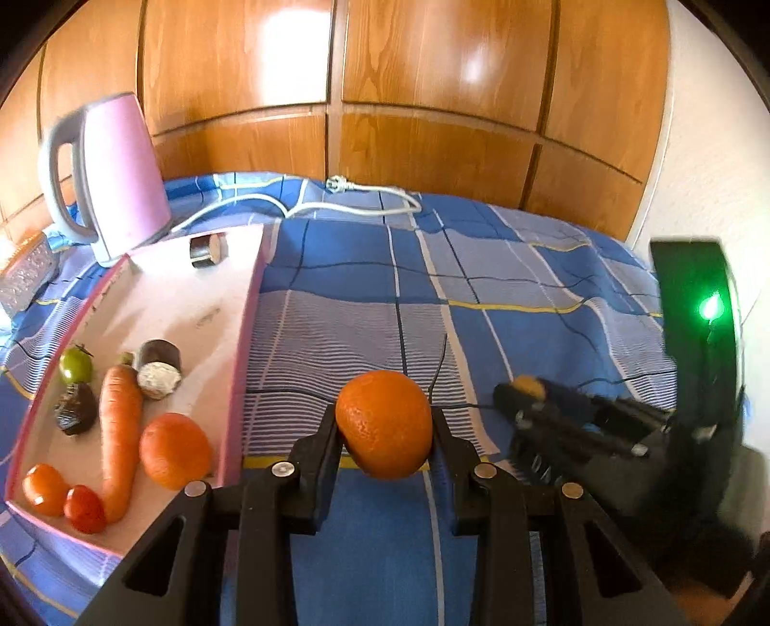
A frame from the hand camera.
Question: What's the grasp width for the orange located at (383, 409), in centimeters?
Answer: roughly 3.2 centimeters

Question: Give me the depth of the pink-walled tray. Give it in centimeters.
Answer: roughly 22.7 centimeters

